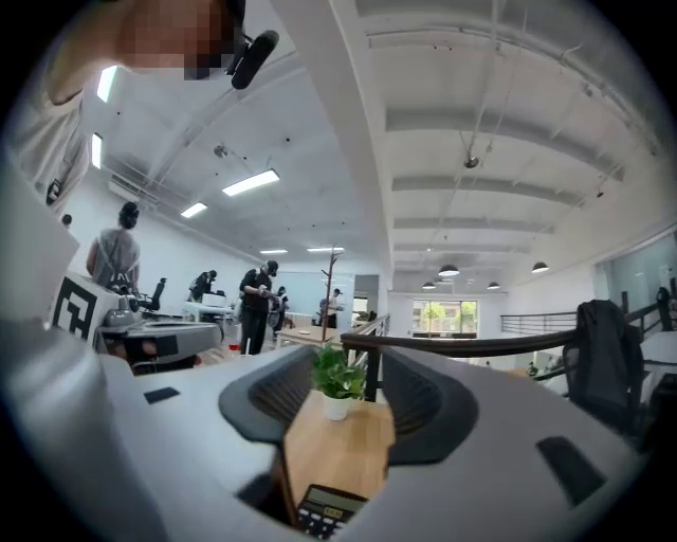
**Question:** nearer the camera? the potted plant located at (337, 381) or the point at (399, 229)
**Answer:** potted plant located at (337, 381)

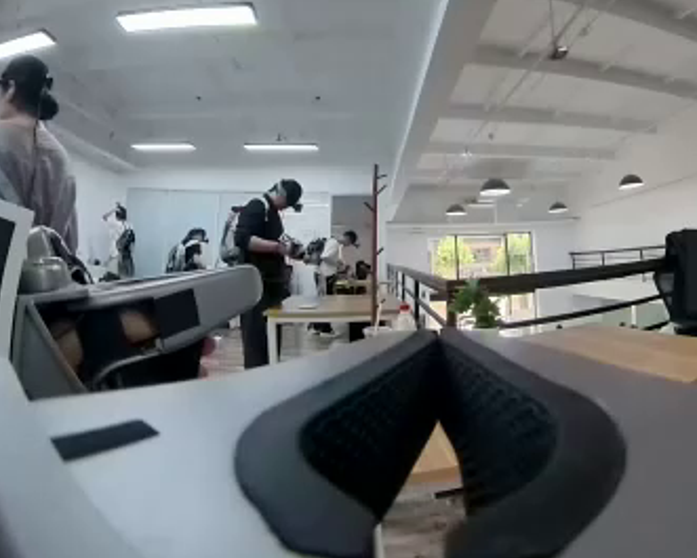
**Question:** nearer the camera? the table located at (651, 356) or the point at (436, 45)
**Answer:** table located at (651, 356)

